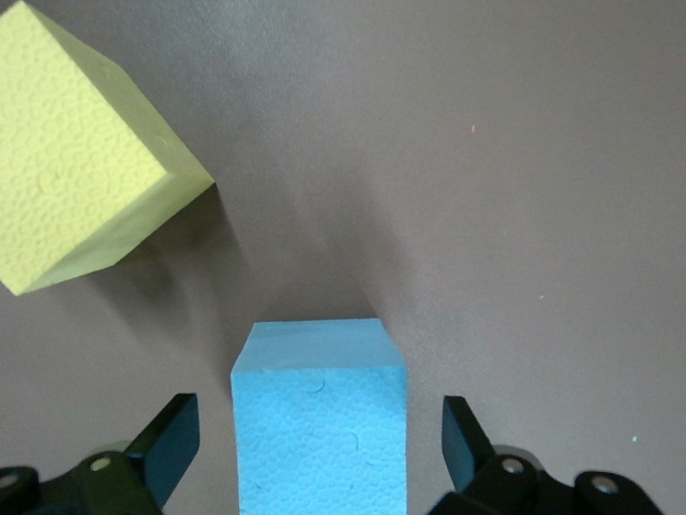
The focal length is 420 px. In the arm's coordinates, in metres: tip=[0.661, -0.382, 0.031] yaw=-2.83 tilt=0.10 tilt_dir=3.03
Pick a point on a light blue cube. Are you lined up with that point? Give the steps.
Light blue cube: at (319, 424)
Where the gripper would land: (320, 419)
Offset right in the image ≈ 0.000 m
Offset up in the image ≈ 0.010 m
Image right, in the arm's axes = (cos(yaw), sin(yaw)) = (cos(-2.83), sin(-2.83)) = (-0.952, -0.307)
Image up, in the arm's axes = (-sin(yaw), cos(yaw)) = (0.307, -0.952)
Move = offset right × image right + offset up × image up = 0.000 × (-0.952, -0.307) + 0.010 × (0.307, -0.952) = (0.003, -0.010) m
Goal = tip + move = (0.661, -0.382) + (0.003, -0.010) = (0.664, -0.392) m
Length of the move = √(0.003² + (-0.010)²) = 0.010 m
Lined up (within 0.02 m)? 0.010 < 0.02, so yes
